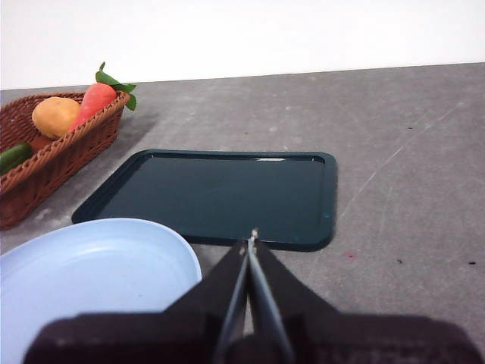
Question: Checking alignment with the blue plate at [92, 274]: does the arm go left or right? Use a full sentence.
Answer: Measured against the claw, the blue plate at [92, 274] lies left.

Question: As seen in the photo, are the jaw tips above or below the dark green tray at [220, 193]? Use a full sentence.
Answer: The jaw tips appear below the dark green tray at [220, 193] in the photo.

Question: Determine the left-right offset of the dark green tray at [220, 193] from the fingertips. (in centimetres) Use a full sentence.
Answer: The lateral move that lines the hand up with the dark green tray at [220, 193] is 3.1 cm to the left.

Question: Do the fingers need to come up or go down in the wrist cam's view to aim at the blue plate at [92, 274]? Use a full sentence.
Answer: To point straight at the blue plate at [92, 274], the robot's hand shifts in its camera picture down.

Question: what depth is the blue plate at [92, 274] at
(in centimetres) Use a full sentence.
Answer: The distance between the lens and the blue plate at [92, 274] is 30.2 cm.

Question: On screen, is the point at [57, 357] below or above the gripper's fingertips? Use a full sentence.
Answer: In the frame, the point at [57, 357] is below the gripper's fingertips.

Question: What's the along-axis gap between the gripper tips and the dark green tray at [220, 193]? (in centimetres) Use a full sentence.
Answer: The forward offset of the dark green tray at [220, 193] from the gripper's fingertips along the gripper's axis is 24.4 cm.

